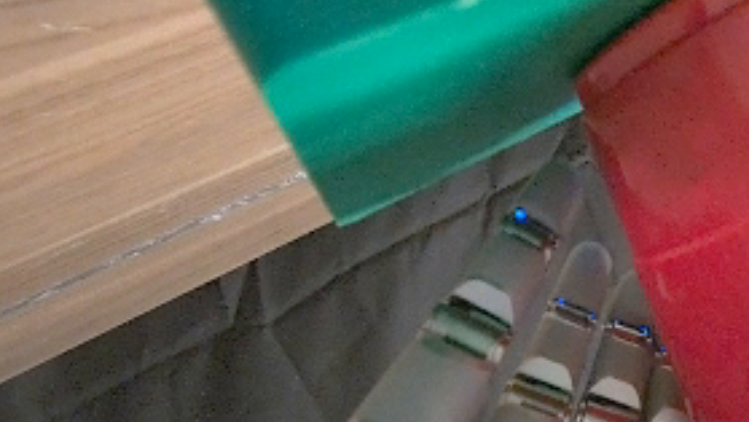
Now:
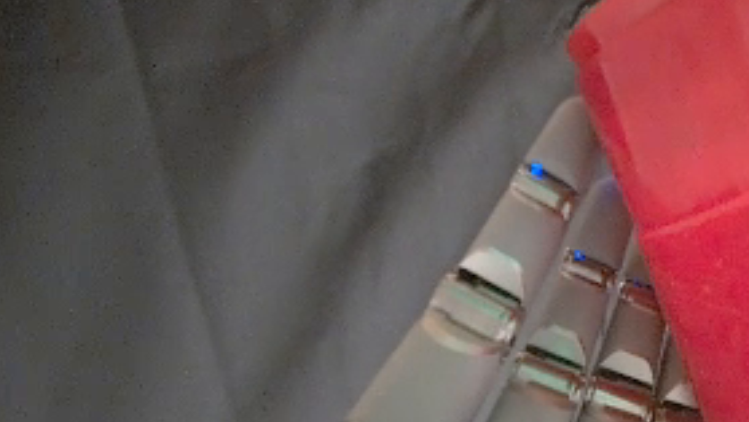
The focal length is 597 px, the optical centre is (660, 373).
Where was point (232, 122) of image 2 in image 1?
[366, 383]
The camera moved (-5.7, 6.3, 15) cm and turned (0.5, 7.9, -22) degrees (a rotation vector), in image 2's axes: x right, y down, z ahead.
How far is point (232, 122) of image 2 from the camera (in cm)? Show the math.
In image 1: (366, 383)
Lens distortion: small, but non-square pixels can throw off triangulation
Estimated depth ≈ 50.0 cm
